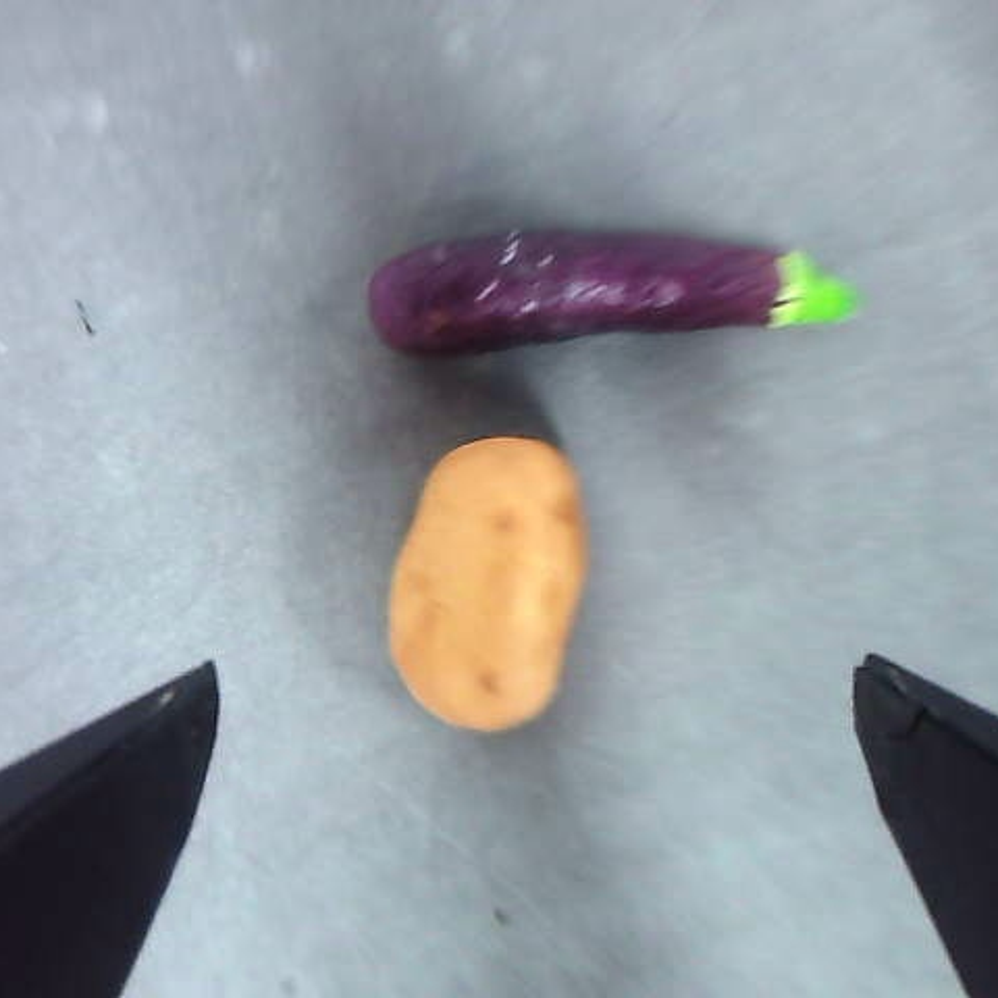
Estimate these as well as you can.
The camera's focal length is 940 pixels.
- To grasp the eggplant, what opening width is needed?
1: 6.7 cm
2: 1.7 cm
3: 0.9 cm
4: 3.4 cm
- 4: 3.4 cm
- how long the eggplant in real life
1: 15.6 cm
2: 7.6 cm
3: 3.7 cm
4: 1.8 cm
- 1: 15.6 cm
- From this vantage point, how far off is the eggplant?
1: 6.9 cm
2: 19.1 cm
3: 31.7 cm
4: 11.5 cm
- 3: 31.7 cm
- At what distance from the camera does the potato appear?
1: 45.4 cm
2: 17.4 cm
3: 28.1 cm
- 3: 28.1 cm
